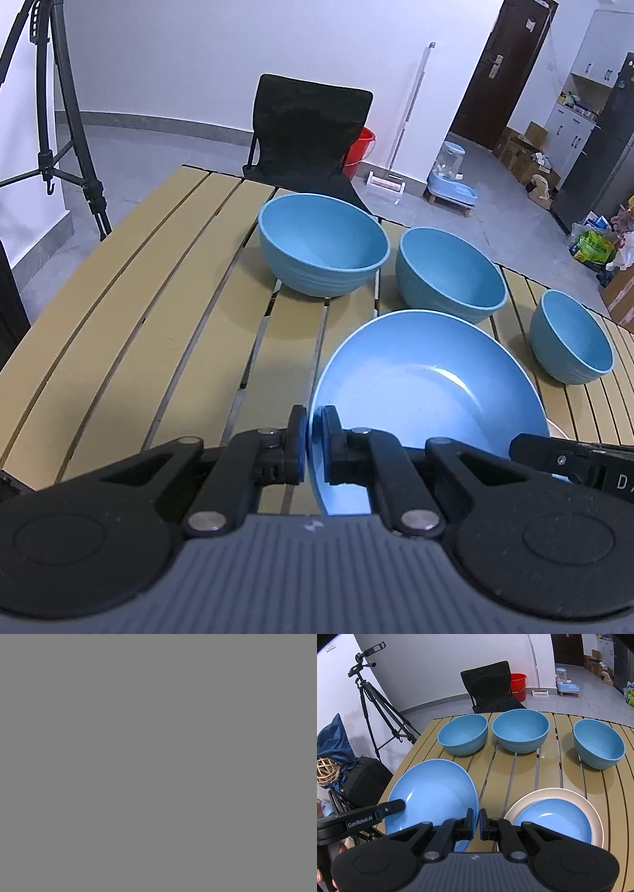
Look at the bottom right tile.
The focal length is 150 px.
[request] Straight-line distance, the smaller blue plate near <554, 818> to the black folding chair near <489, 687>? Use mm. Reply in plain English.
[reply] Around 1006 millimetres.
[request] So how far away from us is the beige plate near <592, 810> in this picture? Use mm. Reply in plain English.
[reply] Close to 202 millimetres.
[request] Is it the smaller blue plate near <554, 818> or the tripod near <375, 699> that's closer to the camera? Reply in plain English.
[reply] It's the smaller blue plate.
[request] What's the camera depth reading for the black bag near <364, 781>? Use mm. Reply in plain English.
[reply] 517 millimetres or so.
